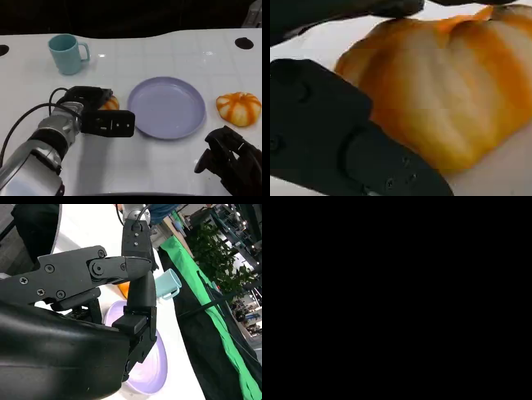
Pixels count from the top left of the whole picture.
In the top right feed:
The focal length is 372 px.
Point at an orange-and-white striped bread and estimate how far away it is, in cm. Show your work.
Pixel: (457, 84)
Endpoints: (423, 19), (512, 134)
Size in the image = √((512 − 423)² + (134 − 19)²) = 145 px
Actual size ≈ 5.7 cm
Distance = focal length × actual size ÷ size in the image = 372 × 5.7 ÷ 145 = 14.6 cm
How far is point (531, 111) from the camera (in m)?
0.148
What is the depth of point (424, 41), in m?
0.136
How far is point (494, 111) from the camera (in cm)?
14.0
